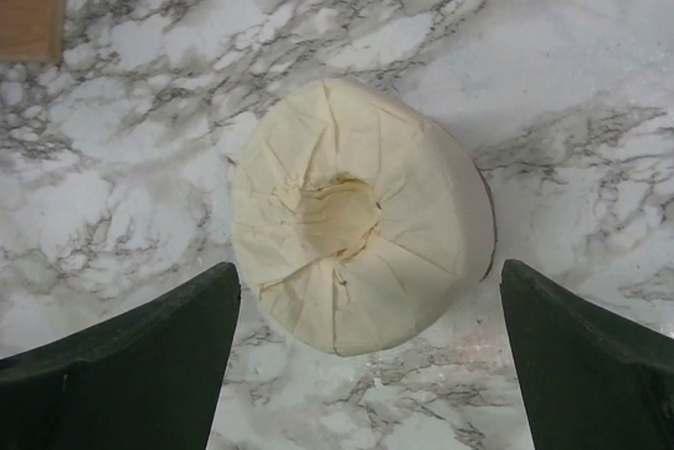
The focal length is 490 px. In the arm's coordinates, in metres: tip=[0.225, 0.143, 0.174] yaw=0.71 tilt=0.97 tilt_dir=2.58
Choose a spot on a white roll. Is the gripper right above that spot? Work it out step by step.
White roll: pixel (355, 256)
Going straight down, the gripper lands at: (418, 263)
Gap right in the image ≈ -0.029 m
Gap up in the image ≈ 0.003 m
Image right, in the arm's axes = (cos(yaw), sin(yaw)) = (cos(0.71), sin(0.71)) = (0.758, 0.652)
Image up, in the arm's axes = (-sin(yaw), cos(yaw)) = (-0.652, 0.758)
Move = gap right × image right + gap up × image up = -0.029 × (0.758, 0.652) + 0.003 × (-0.652, 0.758) = (-0.024, -0.017) m
Goal = tip + move = (0.225, 0.143) + (-0.024, -0.017) = (0.201, 0.126) m
Distance to move = √((-0.024)² + (-0.017)²) = 0.029 m
Lined up (within 0.02 m)? 0.029 ≥ 0.02, so no
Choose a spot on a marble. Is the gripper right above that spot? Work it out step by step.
Marble: pixel (592, 49)
Going straight down, the gripper lands at: (418, 263)
Gap right in the image ≈ 0.067 m
Gap up in the image ≈ 0.113 m
Image right, in the arm's axes = (cos(yaw), sin(yaw)) = (cos(0.71), sin(0.71)) = (0.758, 0.652)
Image up, in the arm's axes = (-sin(yaw), cos(yaw)) = (-0.652, 0.758)
Move = gap right × image right + gap up × image up = 0.067 × (0.758, 0.652) + 0.113 × (-0.652, 0.758) = (-0.023, 0.129) m
Goal = tip + move = (0.225, 0.143) + (-0.023, 0.129) = (0.202, 0.272) m
Distance to move = √((-0.023)² + 0.129²) = 0.131 m
Lined up (within 0.02 m)? 0.131 ≥ 0.02, so no
